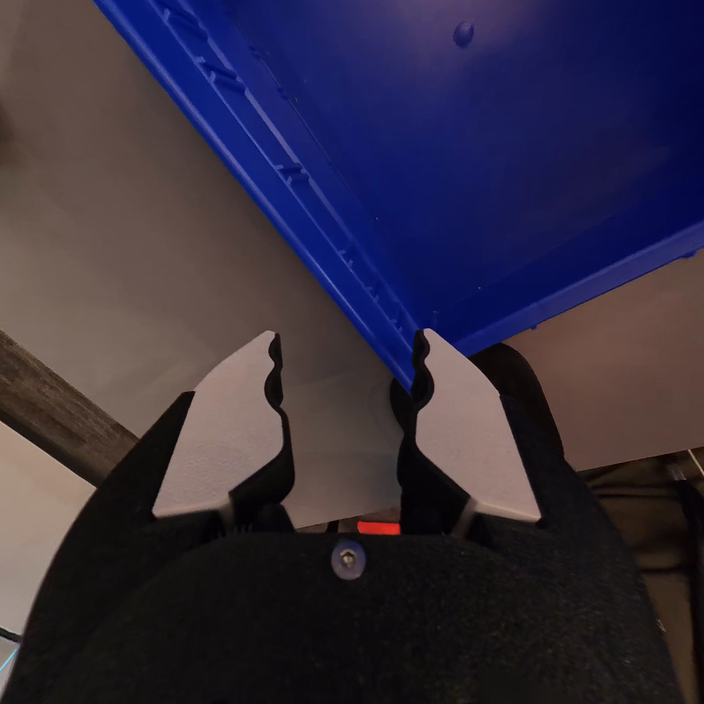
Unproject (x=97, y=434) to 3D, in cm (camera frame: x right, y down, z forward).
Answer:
(-152.6, 49.5, 177.0)

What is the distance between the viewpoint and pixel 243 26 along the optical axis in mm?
166

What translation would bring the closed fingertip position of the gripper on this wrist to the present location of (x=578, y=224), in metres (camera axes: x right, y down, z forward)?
(0.146, -0.073, 0.044)

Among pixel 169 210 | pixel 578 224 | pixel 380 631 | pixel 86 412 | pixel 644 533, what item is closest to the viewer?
pixel 380 631

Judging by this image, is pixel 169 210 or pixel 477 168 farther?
pixel 169 210

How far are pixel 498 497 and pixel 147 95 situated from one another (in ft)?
0.950

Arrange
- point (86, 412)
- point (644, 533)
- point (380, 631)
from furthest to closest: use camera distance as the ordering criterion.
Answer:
point (86, 412) → point (644, 533) → point (380, 631)

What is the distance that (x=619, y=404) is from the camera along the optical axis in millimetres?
252

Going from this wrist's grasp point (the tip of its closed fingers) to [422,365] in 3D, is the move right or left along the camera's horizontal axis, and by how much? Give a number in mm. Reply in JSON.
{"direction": "right", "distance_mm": 26}

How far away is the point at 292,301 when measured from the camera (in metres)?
0.255

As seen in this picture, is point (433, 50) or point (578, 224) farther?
point (578, 224)

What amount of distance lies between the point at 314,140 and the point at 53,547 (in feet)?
8.790

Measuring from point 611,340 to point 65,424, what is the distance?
2500 mm

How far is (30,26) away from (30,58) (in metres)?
0.017

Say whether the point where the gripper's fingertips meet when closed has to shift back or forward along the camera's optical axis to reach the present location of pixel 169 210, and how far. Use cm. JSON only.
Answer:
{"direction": "forward", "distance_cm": 8.7}

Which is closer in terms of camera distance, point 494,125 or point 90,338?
point 494,125

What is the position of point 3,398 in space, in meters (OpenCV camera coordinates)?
(-2.056, 0.276, 1.744)

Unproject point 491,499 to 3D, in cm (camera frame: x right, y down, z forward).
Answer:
(3.0, 3.1, 6.3)

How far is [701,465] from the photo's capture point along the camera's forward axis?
278 mm

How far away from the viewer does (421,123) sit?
6.93 inches

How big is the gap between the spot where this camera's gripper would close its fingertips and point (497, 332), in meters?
0.103

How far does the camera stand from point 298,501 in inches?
16.52

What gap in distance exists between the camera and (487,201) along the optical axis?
0.190 metres

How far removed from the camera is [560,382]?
0.823ft

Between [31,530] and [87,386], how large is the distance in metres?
2.270

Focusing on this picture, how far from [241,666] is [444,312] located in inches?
8.75

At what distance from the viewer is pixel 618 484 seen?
0.321 metres
